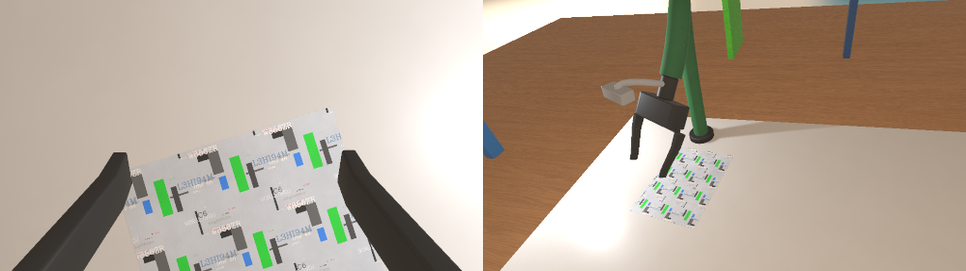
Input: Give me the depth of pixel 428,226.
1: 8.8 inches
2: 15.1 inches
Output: 2
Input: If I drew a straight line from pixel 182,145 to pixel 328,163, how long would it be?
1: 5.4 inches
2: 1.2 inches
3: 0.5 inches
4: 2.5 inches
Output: 1
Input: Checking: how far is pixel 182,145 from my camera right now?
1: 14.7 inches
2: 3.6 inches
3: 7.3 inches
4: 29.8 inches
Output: 1
